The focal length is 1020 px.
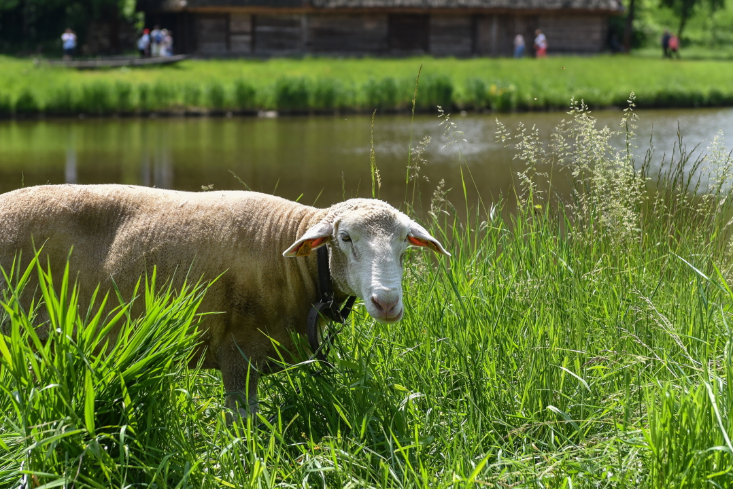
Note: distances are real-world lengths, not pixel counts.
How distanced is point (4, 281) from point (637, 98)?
88.7 ft

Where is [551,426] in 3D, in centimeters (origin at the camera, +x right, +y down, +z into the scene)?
(80, 79, 449)

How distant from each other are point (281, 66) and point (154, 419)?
3039cm

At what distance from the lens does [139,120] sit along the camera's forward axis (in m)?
26.5

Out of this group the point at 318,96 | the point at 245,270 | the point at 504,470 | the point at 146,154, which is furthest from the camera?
the point at 318,96

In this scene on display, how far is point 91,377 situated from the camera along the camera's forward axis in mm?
3512

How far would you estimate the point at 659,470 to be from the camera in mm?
3613

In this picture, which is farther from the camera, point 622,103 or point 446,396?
point 622,103

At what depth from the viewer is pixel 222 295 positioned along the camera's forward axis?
15.7 feet

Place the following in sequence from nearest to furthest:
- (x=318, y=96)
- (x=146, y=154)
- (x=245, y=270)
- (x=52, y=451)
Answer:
(x=52, y=451) → (x=245, y=270) → (x=146, y=154) → (x=318, y=96)

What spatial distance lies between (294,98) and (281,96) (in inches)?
14.9

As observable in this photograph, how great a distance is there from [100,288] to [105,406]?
4.15 ft

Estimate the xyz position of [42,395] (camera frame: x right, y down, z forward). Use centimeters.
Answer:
(-117, 54, 361)

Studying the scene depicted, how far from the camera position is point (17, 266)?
14.3 feet

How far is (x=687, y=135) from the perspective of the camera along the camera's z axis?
866 inches

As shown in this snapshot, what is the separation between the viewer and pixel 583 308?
5321 millimetres

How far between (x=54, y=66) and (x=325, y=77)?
861cm

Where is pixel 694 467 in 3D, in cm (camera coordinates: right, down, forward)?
(111, 76, 356)

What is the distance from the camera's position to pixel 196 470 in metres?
3.89

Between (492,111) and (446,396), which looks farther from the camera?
(492,111)

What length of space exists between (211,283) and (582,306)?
6.70 ft

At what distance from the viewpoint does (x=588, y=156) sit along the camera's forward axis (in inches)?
248

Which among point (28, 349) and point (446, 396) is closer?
point (28, 349)
